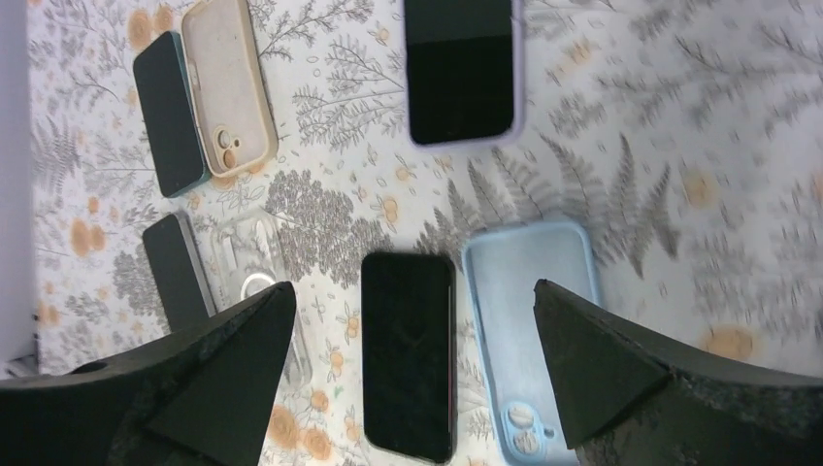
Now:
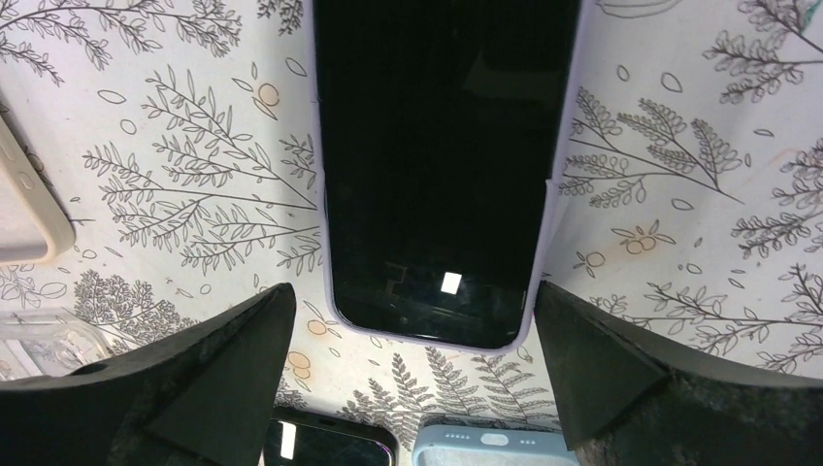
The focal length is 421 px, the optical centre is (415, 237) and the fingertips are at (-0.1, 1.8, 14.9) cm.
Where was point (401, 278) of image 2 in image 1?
[444, 103]
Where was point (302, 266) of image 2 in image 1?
[395, 130]
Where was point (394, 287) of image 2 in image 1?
[441, 110]
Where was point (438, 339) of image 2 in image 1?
[469, 138]
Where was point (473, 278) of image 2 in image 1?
[482, 91]
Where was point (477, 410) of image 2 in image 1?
[506, 217]
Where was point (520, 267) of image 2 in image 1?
[506, 76]
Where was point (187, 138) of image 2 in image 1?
[343, 69]
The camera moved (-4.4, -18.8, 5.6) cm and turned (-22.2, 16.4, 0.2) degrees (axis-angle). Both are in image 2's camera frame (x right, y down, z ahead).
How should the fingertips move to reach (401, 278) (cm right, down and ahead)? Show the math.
Same point in image 1: (444, 103)
Lens distortion: small
Without the rotation = (444, 103) rotated by (22.2, -16.4, -0.2) degrees = (311, -122)
Shift in y = -122 - 278 = -400 px
Pixels from centre = -122 - 237 = -359 px
Depth = (focal length × move down - pixels from centre × move ahead) / shift = (421 × (-18.8) - (-359) × 5.6) / (-400) = (-7914.8 - (-2010.4)) / (-400) = -5904.4 / (-400) = 14.8 cm
Right of the camera = (x - centre x) × depth / focal length = (401 - 415) × 14.8 / 421 = -0.5 cm
Down from the camera = (y - centre y) × depth / focal length = (278 - 237) × 14.8 / 421 = 1.4 cm
Offset = (right, down, depth) - fingertips = (-0.5, 1.4, 14.8) - (-0.1, 1.8, 14.9) = (-0.4, -0.4, -0.1) cm
Would the fingertips close on that exact spot? yes
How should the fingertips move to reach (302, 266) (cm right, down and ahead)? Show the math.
Same point in image 1: (395, 130)
Lens distortion: small
Without the rotation = (395, 130) rotated by (22.2, -16.4, -0.2) degrees = (248, -90)
Shift in y = -90 - 266 = -356 px
Pixels from centre = -90 - 237 = -327 px
Depth = (focal length × move down - pixels from centre × move ahead) / shift = (421 × (-18.8) - (-327) × 5.6) / (-356) = (-7914.8 - (-1831.2)) / (-356) = -6083.6 / (-356) = 17.1 cm
Right of the camera = (x - centre x) × depth / focal length = (302 - 415) × 17.1 / 421 = -4.6 cm
Down from the camera = (y - centre y) × depth / focal length = (266 - 237) × 17.1 / 421 = 1.2 cm
Offset = (right, down, depth) - fingertips = (-4.6, 1.2, 17.1) - (-0.1, 1.8, 14.9) = (-4.5, -0.6, 2.2) cm
Would the fingertips close on that exact spot? no
